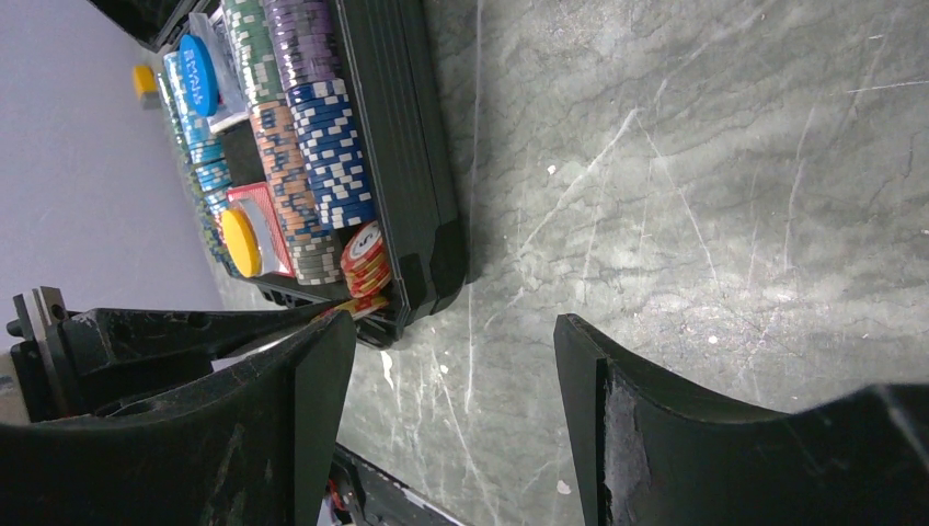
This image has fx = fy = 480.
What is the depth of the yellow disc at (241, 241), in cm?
32.2
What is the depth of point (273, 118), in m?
0.26
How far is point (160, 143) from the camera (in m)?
0.74
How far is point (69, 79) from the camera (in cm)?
67.3
